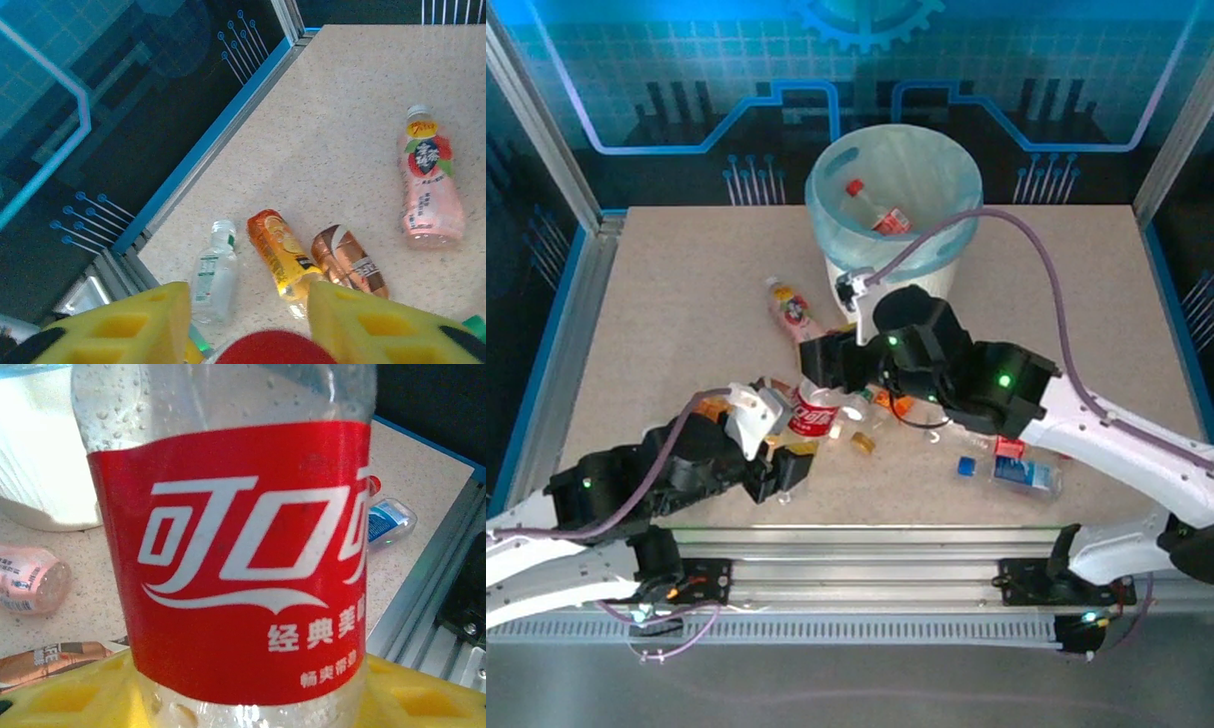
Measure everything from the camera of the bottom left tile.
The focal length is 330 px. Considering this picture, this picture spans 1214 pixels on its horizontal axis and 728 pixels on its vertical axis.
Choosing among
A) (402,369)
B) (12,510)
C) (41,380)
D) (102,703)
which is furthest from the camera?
(402,369)

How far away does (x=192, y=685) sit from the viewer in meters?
0.062

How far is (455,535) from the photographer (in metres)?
0.500

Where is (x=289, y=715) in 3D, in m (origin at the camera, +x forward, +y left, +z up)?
(0.062, -0.009, -0.033)

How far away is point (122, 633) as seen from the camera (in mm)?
347

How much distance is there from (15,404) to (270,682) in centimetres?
32.6

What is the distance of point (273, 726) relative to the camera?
0.207 feet

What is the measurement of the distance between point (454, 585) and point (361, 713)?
43.7 cm

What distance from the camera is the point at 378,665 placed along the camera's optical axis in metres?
0.079

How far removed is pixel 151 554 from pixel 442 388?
2.427 feet

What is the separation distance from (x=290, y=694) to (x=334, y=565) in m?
0.026

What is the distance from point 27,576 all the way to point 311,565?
1.111ft

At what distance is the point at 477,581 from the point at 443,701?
0.429 metres

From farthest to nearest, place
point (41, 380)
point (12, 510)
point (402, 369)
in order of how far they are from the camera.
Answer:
point (402, 369)
point (12, 510)
point (41, 380)

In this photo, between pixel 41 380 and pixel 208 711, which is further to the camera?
pixel 41 380

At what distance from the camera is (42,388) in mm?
271

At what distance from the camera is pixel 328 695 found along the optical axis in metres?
0.063

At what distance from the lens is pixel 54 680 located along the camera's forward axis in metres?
0.071

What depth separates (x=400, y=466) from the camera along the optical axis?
1.936ft

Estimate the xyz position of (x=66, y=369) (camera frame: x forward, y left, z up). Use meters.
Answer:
(0.267, 0.146, 0.146)

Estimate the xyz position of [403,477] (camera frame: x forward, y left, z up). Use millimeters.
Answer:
(570, -281, 119)

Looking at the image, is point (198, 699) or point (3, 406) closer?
point (198, 699)

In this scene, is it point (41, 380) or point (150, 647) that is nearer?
point (150, 647)
